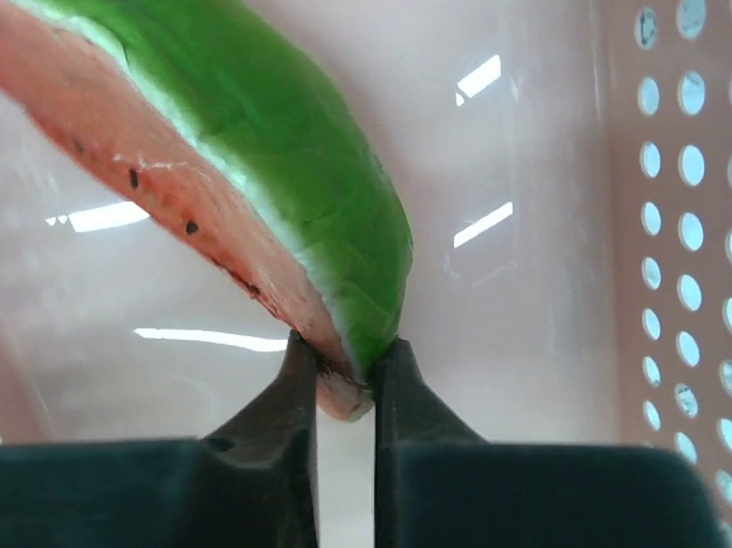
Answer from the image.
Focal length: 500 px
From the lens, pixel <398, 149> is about 14 centimeters away.
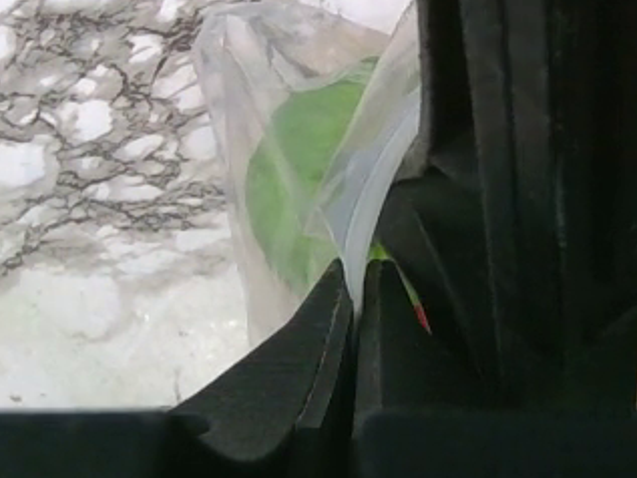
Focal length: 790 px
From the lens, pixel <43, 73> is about 42 centimeters away.
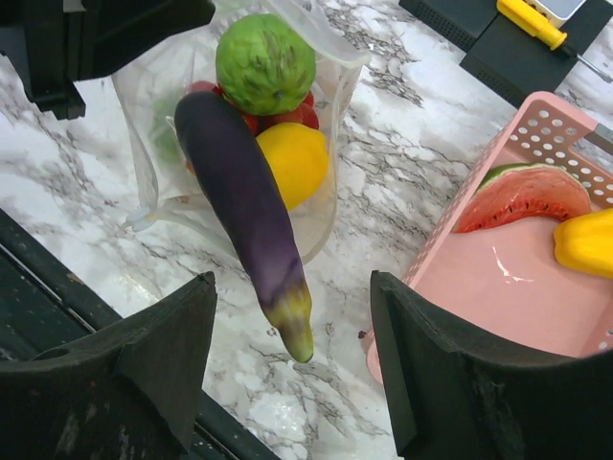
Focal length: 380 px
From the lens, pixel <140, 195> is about 38 centimeters away.
